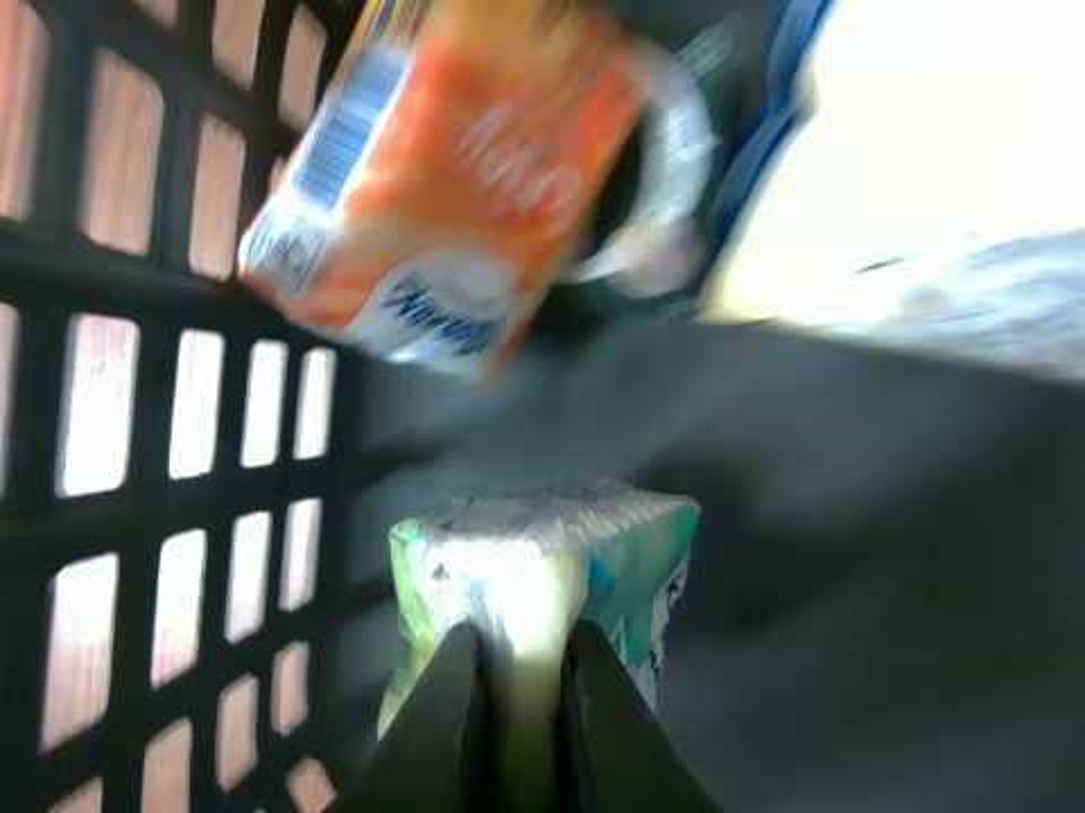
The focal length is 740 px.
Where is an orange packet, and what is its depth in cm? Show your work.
Location: (439, 193)
Edge pixels: (325, 99), (574, 232)
Size in pixels = √((574 - 325)² + (232 - 99)²) = 282 px
Physical size ≈ 5.4 cm
Distance from the camera = focal length × physical size / size in pixels = 740 × 5.4 / 282 = 14.2 cm
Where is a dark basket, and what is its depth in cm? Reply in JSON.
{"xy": [123, 452], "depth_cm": 11.2}
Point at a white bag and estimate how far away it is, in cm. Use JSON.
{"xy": [1007, 156], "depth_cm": 14.3}
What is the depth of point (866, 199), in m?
0.158
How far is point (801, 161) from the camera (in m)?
0.164
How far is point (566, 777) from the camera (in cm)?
8.1
